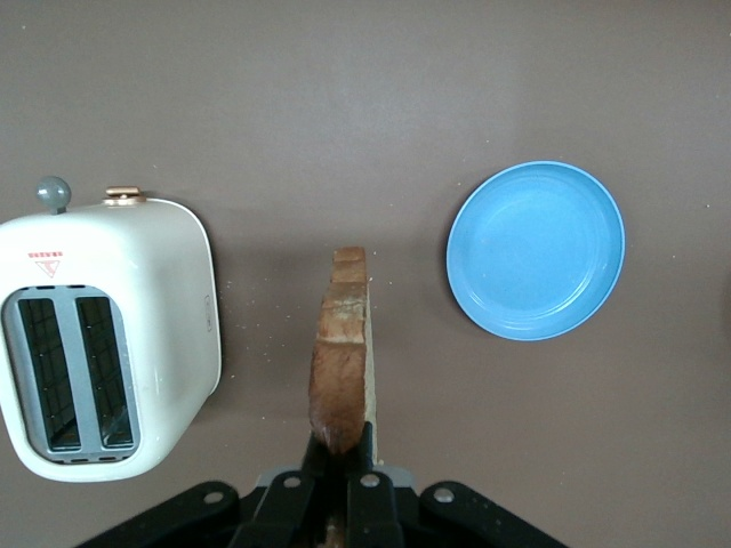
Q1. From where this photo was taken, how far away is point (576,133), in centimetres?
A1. I'd say 47.6 cm.

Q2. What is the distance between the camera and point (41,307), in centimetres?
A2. Depth: 34.6 cm.

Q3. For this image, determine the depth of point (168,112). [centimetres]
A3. Point (168,112) sits about 45.1 cm away.

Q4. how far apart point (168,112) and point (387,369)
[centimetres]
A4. 36.9 cm

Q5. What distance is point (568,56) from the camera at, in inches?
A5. Looks like 18.0 in.

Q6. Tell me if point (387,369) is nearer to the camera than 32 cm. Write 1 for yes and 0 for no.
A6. 0

